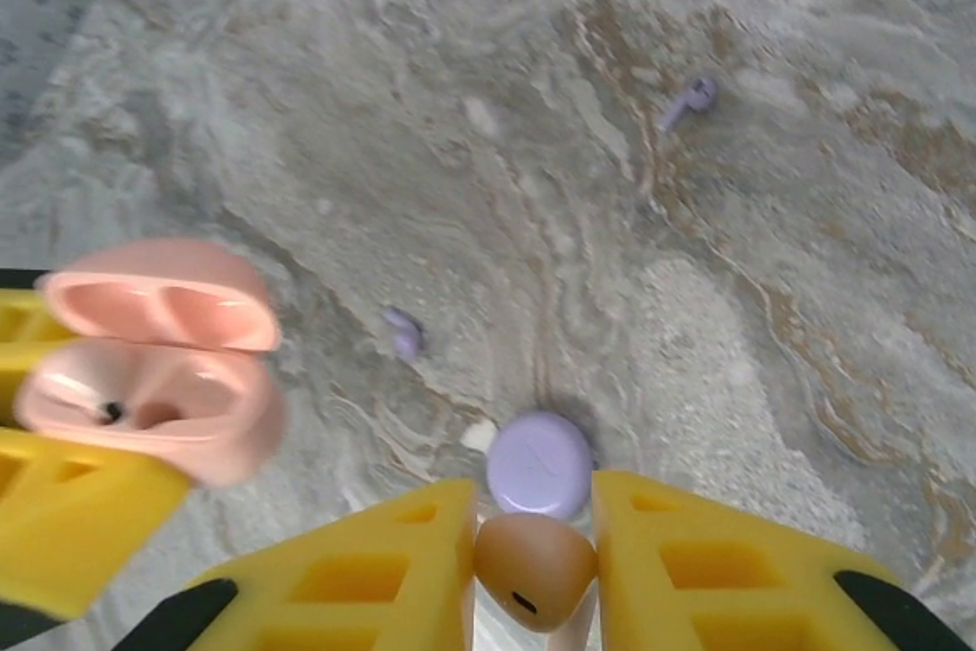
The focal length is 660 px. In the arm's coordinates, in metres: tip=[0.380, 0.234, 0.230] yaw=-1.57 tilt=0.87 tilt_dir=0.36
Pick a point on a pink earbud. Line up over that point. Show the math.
Pink earbud: pixel (530, 565)
Spot straight below the gripper: (533, 504)
Error right in the picture ≈ 0.001 m
Error up in the picture ≈ -0.007 m
Picture right, in the arm's axes = (cos(yaw), sin(yaw)) = (cos(-1.57), sin(-1.57)) = (0.001, -1.000)
Picture up, in the arm's axes = (-sin(yaw), cos(yaw)) = (1.000, 0.001)
Move = error right × picture right + error up × picture up = 0.001 × (0.001, -1.000) + (-0.007) × (1.000, 0.001) = (-0.007, -0.001) m
Target = tip + move = (0.380, 0.234) + (-0.007, -0.001) = (0.373, 0.233) m
Length of the move = √((-0.007)² + (-0.001)²) = 0.007 m
Lined up already (within 0.02 m)? 0.007 < 0.02, so yes
